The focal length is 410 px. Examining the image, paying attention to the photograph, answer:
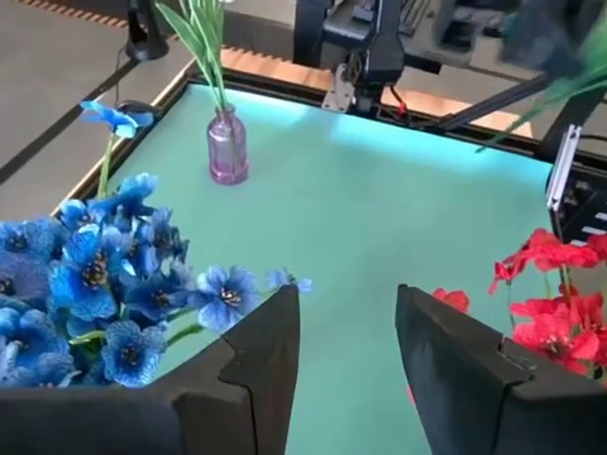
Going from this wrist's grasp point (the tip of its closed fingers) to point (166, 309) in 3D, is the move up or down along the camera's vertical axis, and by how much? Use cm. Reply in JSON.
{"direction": "down", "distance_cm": 2.3}

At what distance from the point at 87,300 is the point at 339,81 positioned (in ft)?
2.688

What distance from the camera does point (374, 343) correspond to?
52.1 cm

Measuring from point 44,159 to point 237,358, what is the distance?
2.225m

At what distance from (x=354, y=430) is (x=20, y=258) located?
0.378 m

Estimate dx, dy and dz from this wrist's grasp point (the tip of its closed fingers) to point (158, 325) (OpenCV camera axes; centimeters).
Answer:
(-8.8, 3.1, 10.4)

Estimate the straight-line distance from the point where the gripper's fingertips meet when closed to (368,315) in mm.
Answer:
455

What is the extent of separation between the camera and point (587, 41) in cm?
31.2

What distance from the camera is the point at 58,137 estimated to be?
2.018m

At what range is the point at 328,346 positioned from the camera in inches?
20.26

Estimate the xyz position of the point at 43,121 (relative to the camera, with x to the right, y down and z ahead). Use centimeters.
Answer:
(-131.4, -53.4, 209.1)

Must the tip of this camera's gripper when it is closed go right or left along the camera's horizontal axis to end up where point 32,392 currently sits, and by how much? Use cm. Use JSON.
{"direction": "left", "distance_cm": 3.6}

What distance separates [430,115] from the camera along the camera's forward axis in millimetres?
836

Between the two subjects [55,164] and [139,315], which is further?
[55,164]

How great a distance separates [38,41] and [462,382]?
10.587 ft

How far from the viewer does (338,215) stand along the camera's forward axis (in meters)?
0.658

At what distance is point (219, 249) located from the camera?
59.8cm

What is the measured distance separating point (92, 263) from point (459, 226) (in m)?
0.608

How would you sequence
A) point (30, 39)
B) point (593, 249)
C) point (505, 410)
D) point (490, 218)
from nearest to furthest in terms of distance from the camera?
point (505, 410)
point (593, 249)
point (490, 218)
point (30, 39)

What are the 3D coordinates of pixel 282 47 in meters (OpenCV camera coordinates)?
(-0.140, -1.221, 2.781)

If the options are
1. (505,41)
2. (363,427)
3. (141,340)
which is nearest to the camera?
(141,340)

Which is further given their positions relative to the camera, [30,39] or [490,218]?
[30,39]

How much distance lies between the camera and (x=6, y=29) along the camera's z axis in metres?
2.604

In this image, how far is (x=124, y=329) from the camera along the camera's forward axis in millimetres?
197

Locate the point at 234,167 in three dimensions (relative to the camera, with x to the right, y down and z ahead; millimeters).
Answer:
(-111, -97, 668)

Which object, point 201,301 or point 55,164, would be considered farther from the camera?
point 55,164

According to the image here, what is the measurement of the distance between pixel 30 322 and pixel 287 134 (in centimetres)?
63.6
